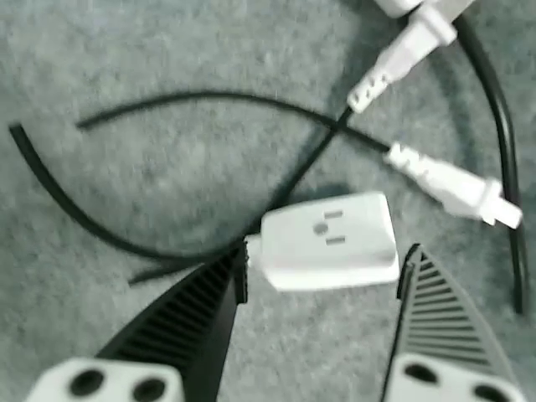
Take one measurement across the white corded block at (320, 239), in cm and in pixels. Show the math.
Actual span ≈ 3.3 cm
Opposite edges: (315, 201), (327, 288)
Apparent span = √((327 - 315)² + (288 - 201)²) = 88 px
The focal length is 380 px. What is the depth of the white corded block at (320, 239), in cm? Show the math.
Distance from the camera = focal length · actual span / apparent span = 380 · 3.3 / 88 = 14.2 cm
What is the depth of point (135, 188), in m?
0.162
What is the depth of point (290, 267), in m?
0.140
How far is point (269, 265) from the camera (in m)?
0.143
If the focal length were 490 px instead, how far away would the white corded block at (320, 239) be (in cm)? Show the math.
Distance from the camera = focal length · actual span / apparent span = 490 · 3.3 / 88 = 18.4 cm
